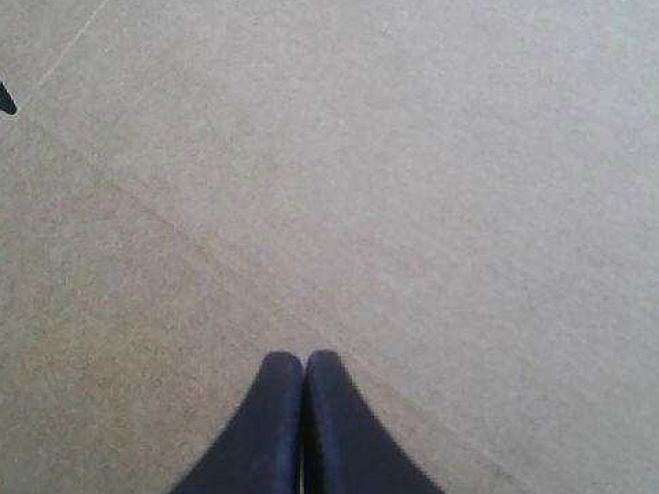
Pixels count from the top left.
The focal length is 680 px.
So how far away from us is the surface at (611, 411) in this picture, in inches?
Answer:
Its depth is about 7.7 in.
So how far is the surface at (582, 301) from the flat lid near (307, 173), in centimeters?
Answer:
I'd say 9.5 cm.
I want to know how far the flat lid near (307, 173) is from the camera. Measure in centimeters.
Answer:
The flat lid near (307, 173) sits about 23.1 cm away.
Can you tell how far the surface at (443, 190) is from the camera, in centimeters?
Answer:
22.1 cm or so.
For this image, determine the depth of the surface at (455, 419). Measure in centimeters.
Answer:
Close to 20.2 cm.
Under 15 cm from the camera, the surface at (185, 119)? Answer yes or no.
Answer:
No.
